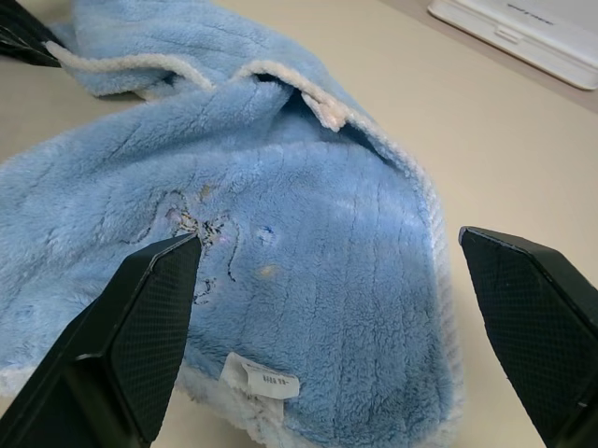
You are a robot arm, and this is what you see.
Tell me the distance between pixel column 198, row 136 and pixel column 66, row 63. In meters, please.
About 0.118 meters
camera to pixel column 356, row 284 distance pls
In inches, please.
About 5.8 inches
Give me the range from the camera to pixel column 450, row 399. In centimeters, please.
About 12.3 centimeters
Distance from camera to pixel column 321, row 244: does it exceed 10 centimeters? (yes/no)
Yes
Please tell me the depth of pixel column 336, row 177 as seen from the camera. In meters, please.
About 0.183 meters
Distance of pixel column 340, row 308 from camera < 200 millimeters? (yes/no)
Yes
